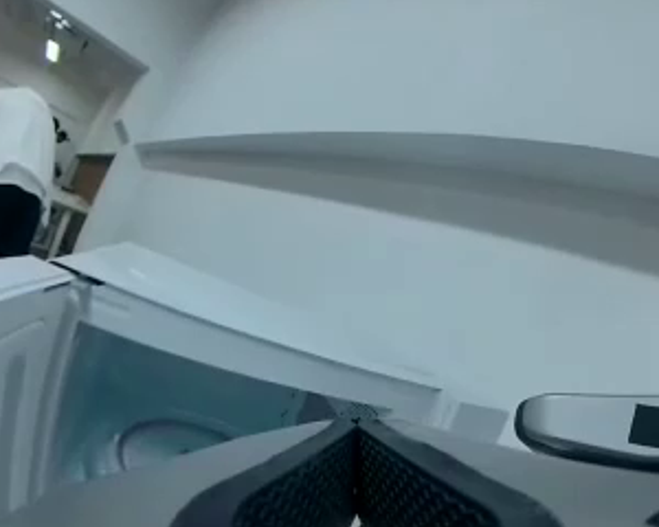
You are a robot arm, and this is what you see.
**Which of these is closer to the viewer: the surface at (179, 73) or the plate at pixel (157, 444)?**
plate at pixel (157, 444)

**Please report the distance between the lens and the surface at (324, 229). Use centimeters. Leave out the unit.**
96.5

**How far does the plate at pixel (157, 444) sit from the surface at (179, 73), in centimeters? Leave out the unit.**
272.8

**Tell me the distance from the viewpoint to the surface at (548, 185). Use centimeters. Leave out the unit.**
60.2

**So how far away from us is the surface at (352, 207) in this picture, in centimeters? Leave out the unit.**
92.1

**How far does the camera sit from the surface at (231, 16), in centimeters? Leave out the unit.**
200.0

